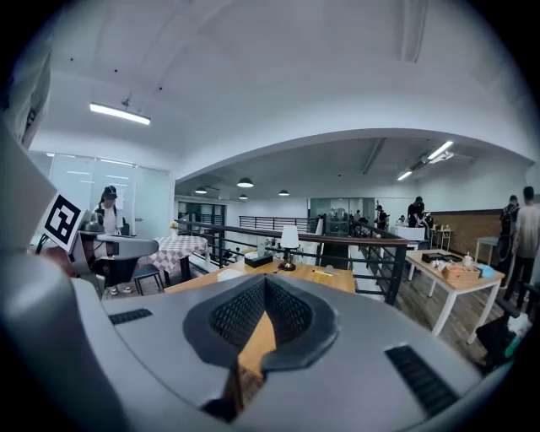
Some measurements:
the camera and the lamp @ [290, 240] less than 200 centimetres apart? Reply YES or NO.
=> YES
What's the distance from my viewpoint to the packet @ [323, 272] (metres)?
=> 0.983
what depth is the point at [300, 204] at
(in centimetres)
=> 664.5
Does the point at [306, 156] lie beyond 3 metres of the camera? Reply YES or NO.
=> YES
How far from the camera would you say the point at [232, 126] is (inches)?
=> 80.2
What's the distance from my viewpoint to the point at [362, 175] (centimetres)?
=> 487.0
